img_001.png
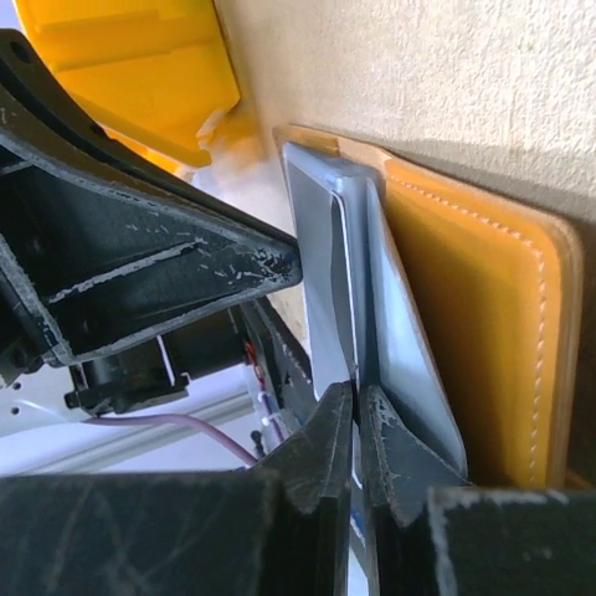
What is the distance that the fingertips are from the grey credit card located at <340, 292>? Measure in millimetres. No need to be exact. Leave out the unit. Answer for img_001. 31
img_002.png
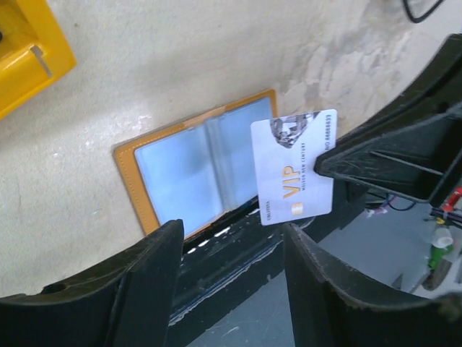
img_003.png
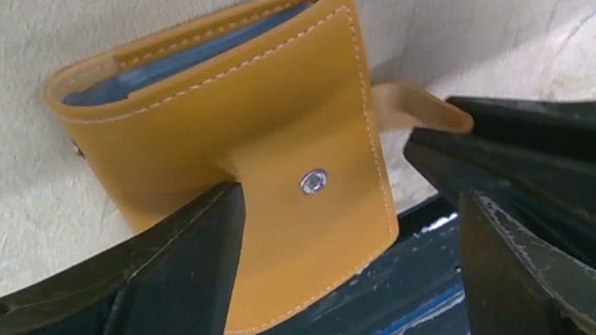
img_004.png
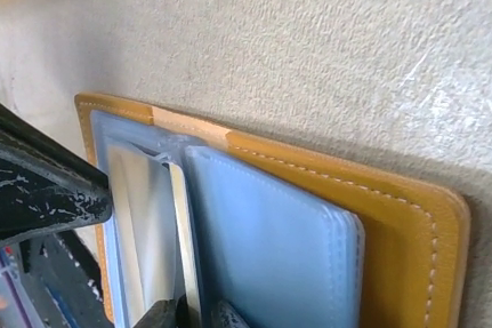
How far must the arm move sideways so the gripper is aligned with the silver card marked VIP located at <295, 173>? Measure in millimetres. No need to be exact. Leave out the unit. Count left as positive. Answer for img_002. -39
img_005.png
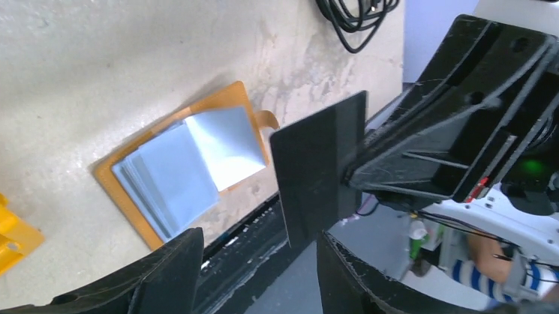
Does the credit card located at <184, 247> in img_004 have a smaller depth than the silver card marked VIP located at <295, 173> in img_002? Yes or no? Yes.
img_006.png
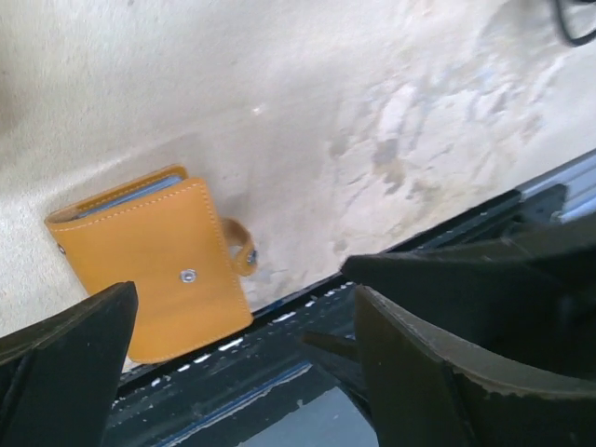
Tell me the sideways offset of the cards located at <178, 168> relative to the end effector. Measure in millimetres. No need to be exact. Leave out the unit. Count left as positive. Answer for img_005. 82
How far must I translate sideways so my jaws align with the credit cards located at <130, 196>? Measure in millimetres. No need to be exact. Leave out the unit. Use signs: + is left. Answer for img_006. 60
